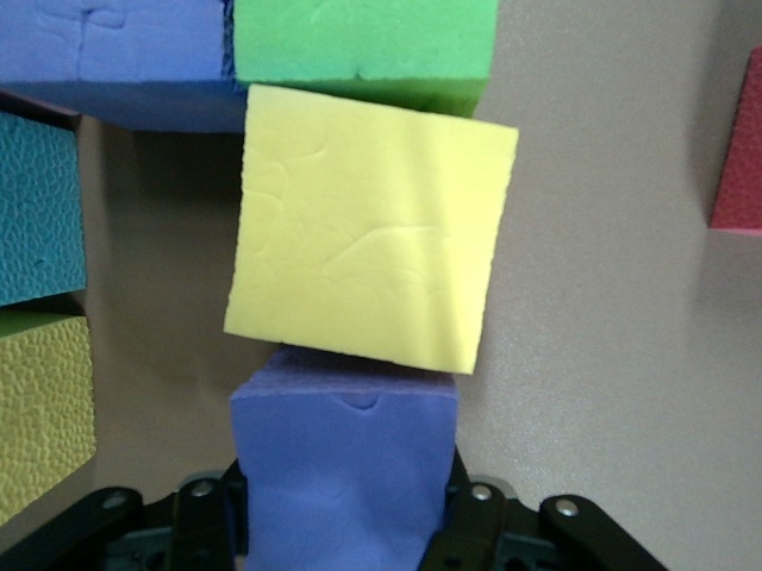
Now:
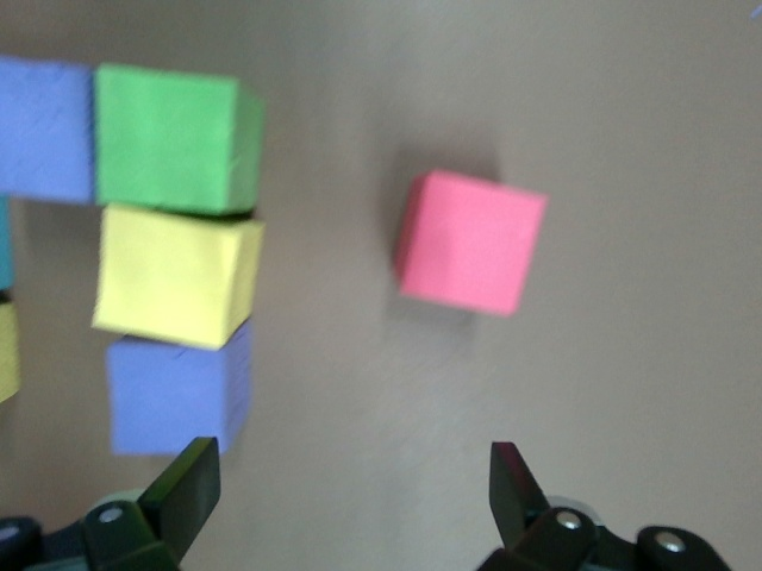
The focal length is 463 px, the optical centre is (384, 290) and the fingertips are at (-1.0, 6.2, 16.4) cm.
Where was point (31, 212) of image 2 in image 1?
[110, 159]
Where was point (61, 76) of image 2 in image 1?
out of view
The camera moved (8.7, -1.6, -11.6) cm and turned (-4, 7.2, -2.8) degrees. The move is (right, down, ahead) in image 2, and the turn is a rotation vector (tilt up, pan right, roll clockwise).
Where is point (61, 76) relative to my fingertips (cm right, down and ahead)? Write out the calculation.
Same point in image 1: out of view, so can't triangulate
Depth ≈ 19.9 cm
Right of the camera ≈ -14.1 cm
Down from the camera ≈ -9.3 cm
From the fingertips = (right, down, depth) − fingertips = (-14.1, -9.3, 19.9) − (-1.0, 6.2, 16.4) = (-13.1, -15.5, 3.5) cm
Between the fingers? no
